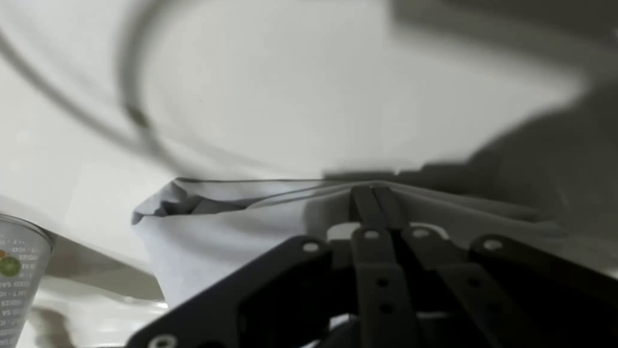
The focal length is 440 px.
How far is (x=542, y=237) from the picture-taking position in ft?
0.564

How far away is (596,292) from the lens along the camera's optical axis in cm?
10.3

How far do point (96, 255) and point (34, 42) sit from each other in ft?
0.424

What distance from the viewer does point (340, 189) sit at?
0.175 metres

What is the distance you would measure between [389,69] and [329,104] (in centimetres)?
2.2

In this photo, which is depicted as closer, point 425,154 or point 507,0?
point 507,0

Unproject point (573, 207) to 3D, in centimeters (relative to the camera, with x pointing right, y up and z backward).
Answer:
(11.7, -1.5, -19.9)

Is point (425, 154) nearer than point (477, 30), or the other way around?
point (477, 30)

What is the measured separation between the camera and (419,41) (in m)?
0.126

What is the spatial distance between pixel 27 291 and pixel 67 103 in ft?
0.317

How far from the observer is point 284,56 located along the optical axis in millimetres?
128

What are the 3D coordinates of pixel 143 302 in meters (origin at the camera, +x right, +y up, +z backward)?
(-0.100, -0.078, -0.264)

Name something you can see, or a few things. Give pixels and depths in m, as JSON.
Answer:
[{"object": "cloth", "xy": [196, 244], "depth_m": 0.169}]

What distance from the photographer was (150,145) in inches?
6.14

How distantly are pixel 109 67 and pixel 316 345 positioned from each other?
9.8 cm

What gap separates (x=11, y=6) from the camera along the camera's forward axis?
11.1 cm

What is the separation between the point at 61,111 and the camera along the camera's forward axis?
141mm

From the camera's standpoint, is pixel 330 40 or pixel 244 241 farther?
pixel 244 241
